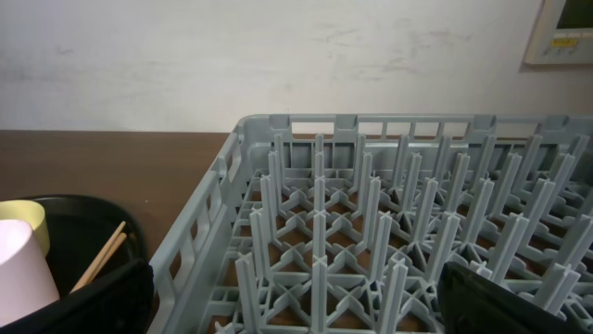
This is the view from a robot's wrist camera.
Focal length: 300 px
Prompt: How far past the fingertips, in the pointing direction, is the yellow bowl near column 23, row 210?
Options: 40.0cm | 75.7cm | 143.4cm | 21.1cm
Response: 21.1cm

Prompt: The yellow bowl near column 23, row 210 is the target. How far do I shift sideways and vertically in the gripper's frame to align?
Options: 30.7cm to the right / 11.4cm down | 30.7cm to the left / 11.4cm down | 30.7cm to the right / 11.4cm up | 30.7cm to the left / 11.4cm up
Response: 30.7cm to the left / 11.4cm down

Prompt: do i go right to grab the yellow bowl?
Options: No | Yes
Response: No

